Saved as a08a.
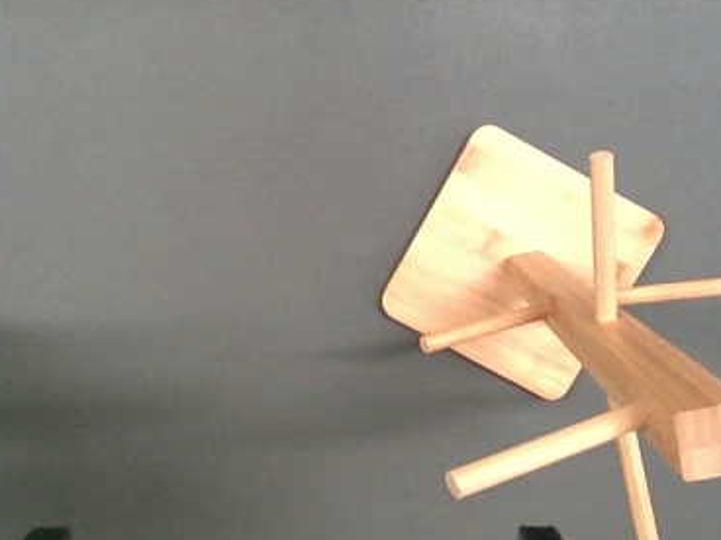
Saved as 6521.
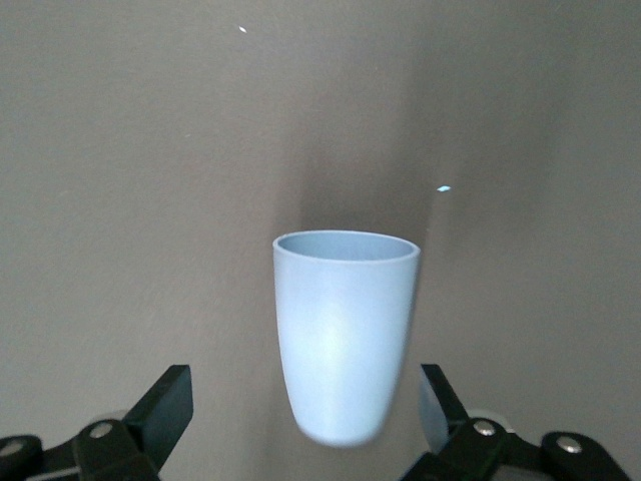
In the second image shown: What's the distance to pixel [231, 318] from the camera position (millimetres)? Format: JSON {"estimate_mm": 252}
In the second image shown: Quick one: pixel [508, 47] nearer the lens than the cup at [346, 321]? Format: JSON {"estimate": false}
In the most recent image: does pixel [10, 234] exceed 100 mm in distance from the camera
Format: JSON {"estimate": true}
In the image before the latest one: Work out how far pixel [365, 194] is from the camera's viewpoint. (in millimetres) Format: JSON {"estimate_mm": 580}
